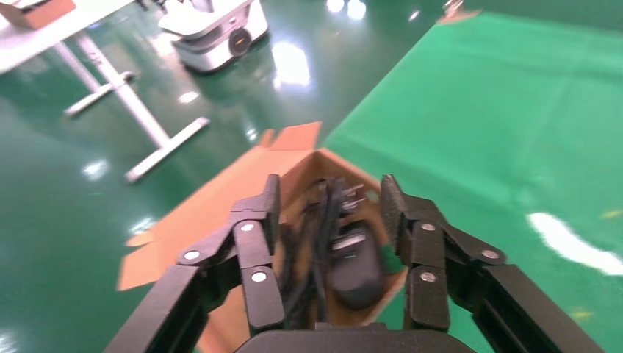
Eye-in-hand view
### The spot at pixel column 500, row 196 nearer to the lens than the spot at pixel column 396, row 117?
yep

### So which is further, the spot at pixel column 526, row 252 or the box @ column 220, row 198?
the box @ column 220, row 198

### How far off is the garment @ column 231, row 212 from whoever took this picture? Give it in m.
I can't spot any garment.

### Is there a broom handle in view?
nope

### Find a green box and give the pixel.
I'd need a view that shows the green box, and this one doesn't.

